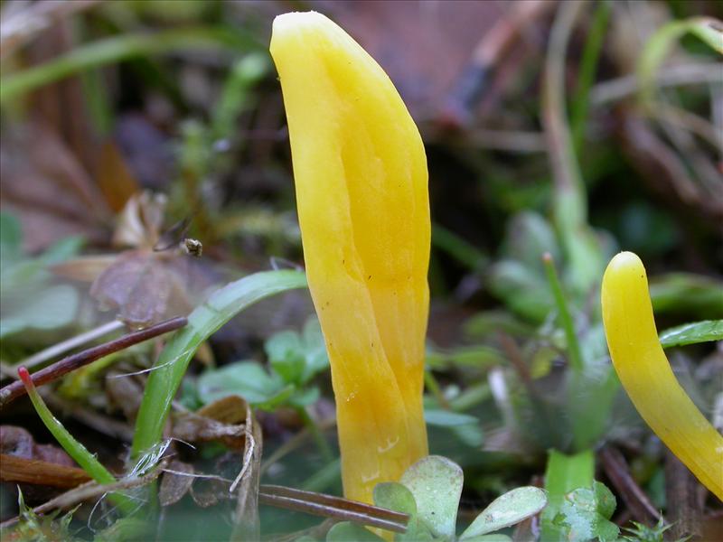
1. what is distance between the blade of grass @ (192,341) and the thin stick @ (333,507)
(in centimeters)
approx. 2 cm
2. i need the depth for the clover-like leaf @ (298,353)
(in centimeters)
approx. 14 cm
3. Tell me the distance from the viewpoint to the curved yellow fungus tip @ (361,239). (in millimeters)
approx. 113 mm
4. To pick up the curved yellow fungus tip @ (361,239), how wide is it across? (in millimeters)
approx. 12 mm
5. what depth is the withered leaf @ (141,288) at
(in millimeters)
approx. 140 mm
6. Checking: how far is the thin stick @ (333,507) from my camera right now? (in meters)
approx. 0.12 m
